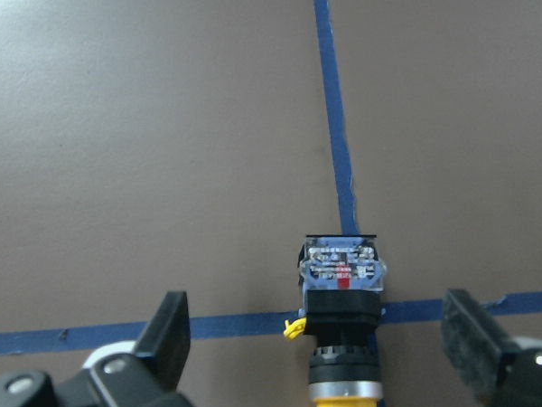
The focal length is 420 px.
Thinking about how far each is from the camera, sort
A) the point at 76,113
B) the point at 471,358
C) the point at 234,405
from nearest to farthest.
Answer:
the point at 471,358, the point at 234,405, the point at 76,113

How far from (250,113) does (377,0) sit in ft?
0.418

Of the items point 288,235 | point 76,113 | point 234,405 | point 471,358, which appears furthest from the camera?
point 76,113

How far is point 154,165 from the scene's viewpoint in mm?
239

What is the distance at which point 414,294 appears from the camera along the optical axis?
8.13 inches

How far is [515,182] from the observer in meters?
0.230

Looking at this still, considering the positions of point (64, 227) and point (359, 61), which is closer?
point (64, 227)

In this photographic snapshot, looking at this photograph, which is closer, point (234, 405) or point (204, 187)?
point (234, 405)

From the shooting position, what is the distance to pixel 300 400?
0.189m

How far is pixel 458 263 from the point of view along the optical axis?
212 mm

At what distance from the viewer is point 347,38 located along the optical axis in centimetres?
27.5

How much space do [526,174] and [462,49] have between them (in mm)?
94

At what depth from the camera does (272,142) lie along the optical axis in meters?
0.244

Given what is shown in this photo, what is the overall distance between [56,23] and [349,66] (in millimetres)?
197

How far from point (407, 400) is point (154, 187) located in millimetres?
164

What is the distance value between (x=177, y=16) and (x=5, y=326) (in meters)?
0.211

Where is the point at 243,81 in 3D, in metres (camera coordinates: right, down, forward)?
(-0.017, -0.075, 0.262)

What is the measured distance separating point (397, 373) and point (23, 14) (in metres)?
0.320

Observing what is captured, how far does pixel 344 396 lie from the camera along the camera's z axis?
6.44 inches

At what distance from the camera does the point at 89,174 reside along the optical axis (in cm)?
23.7

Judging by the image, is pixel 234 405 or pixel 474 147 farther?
pixel 474 147

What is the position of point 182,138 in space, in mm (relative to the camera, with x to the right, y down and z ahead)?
(-51, -37, 246)

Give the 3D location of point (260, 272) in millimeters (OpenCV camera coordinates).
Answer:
(-5, 35, 212)
